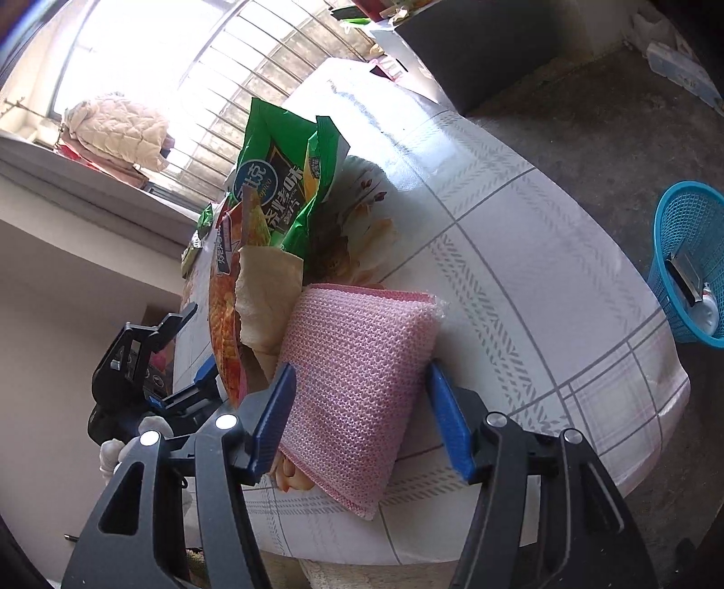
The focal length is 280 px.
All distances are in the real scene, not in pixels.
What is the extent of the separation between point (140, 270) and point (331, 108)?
1240 millimetres

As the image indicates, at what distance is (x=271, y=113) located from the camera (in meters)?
0.227

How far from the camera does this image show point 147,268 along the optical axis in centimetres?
106.3

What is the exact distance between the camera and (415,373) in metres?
0.111

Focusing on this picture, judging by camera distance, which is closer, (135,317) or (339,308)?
(339,308)

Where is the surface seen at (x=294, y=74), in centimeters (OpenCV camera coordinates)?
(-47.5, -164.8, 151.5)

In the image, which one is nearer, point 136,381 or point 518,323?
point 518,323

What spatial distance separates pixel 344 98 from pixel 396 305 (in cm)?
32.4

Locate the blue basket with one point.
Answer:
(688,254)

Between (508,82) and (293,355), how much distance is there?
109.5 centimetres

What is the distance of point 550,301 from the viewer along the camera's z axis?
0.312 ft

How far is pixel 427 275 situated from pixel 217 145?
2.423 m

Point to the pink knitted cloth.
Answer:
[358,376]

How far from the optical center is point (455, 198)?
5.58 inches

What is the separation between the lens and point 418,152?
173 mm

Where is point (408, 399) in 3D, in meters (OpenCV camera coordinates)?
(0.021, 0.042, 0.110)

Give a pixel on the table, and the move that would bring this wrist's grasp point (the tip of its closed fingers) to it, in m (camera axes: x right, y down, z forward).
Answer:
(521, 281), offset (0.069, -0.044, -0.023)

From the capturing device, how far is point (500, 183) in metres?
0.126

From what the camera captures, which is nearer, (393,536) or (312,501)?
(393,536)

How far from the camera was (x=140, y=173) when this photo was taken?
1.305 meters
